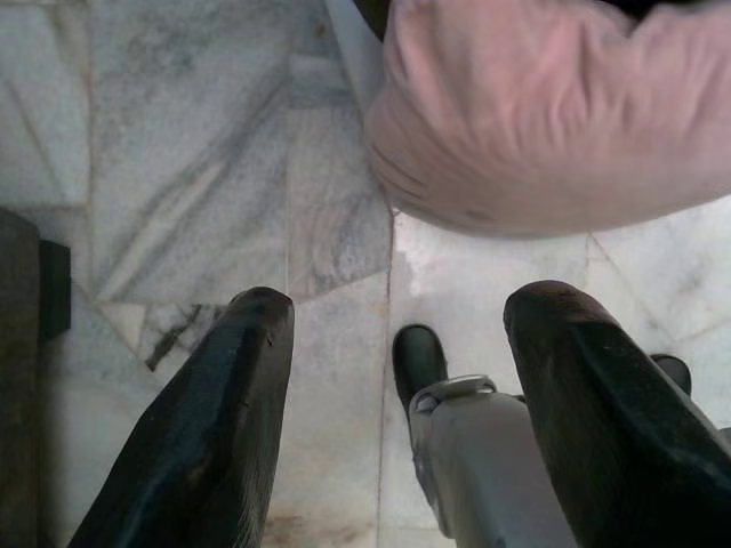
**Question:** For this image, determine the depth of the spot at (685, 338).
**Answer:** about 24.3 in

**Question:** Along the viewing direction, how far away is the spot at (634, 49)?
**Answer:** about 12.4 in

**Question:** Depth estimate for the pillow at pixel (548, 113), please.
**Answer:** about 12.8 in

**Question:** How far back from the lens is the spot at (206, 362)?
**Answer:** about 2.7 in

**Question:** Report the depth value at the spot at (671, 72).
**Answer:** about 12.4 in

**Question:** How far does the pillow at pixel (548, 113) sit from the spot at (671, 72)?
**Answer:** about 3.3 in

**Question:** Kindly provide the distance between the spot at (685, 338) and the spot at (206, 362).
**Answer:** about 27.9 in

**Question:** Distance from camera to the spot at (123, 356): does it exceed 59 in? Answer yes or no.
**Answer:** no

